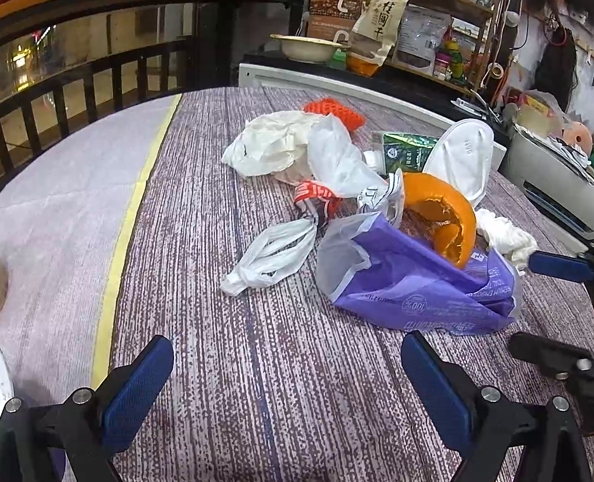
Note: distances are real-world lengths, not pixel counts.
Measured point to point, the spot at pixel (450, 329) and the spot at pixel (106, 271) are 24 centimeters apart.
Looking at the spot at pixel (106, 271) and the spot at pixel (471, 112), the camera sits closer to the spot at pixel (106, 271).
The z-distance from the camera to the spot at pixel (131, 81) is 101 centimeters.
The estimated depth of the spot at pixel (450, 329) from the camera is 17 centimeters.
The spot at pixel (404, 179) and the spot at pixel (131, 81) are 133 centimeters apart.
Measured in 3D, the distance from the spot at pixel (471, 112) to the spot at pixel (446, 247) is 63 centimeters.
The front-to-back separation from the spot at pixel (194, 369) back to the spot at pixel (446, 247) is 6 centimeters.
